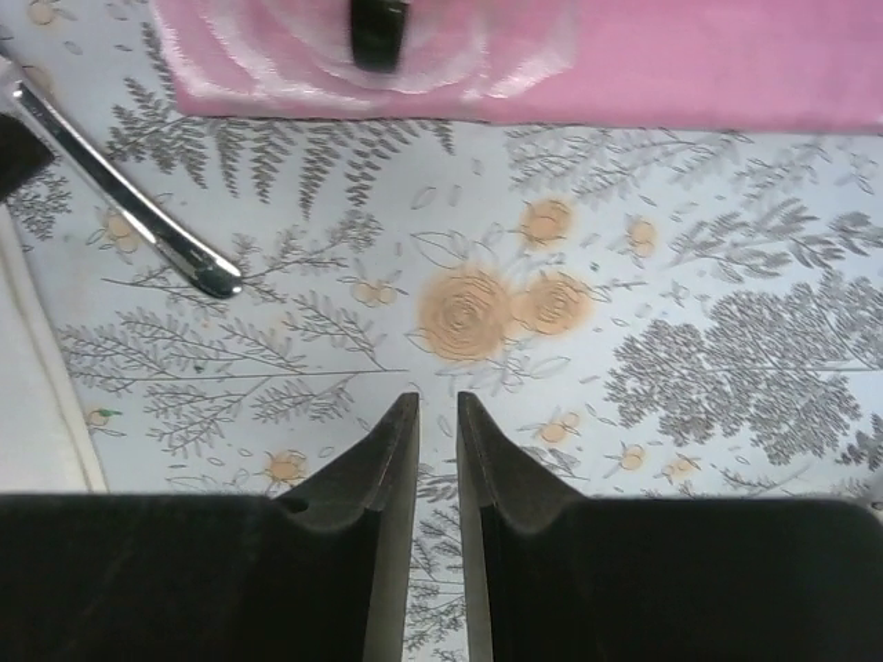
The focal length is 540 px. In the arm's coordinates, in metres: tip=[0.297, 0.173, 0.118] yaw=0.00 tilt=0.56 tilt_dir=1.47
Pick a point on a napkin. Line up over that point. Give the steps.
Napkin: pixel (47, 454)
Going straight down, the gripper lands at: (425, 308)
Gap right in the picture ≈ -0.181 m
Gap up in the picture ≈ -0.069 m
Picture right, in the arm's axes = (cos(yaw), sin(yaw)) = (cos(0.00), sin(0.00)) = (1.000, 0.000)
Picture up, in the arm's axes = (-sin(yaw), cos(yaw)) = (0.000, 1.000)
Move = gap right × picture right + gap up × picture up = -0.181 × (1.000, 0.000) + (-0.069) × (0.000, 1.000) = (-0.181, -0.069) m
Target = tip + move = (0.297, 0.173) + (-0.181, -0.069) = (0.116, 0.104) m
Distance to move = √((-0.181)² + (-0.069)²) = 0.194 m
Lined up before moving (within 0.02 m)? 0.194 ≥ 0.02, so no
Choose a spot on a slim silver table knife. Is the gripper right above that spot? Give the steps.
Slim silver table knife: pixel (210, 272)
Going straight down, the gripper lands at: (425, 308)
Gap right in the picture ≈ -0.094 m
Gap up in the picture ≈ 0.018 m
Picture right, in the arm's axes = (cos(yaw), sin(yaw)) = (cos(0.00), sin(0.00)) = (1.000, 0.000)
Picture up, in the arm's axes = (-sin(yaw), cos(yaw)) = (0.000, 1.000)
Move = gap right × picture right + gap up × picture up = -0.094 × (1.000, 0.000) + 0.018 × (0.000, 1.000) = (-0.094, 0.018) m
Target = tip + move = (0.297, 0.173) + (-0.094, 0.018) = (0.203, 0.191) m
Distance to move = √((-0.094)² + 0.018²) = 0.096 m
Lined up (within 0.02 m)? 0.096 ≥ 0.02, so no
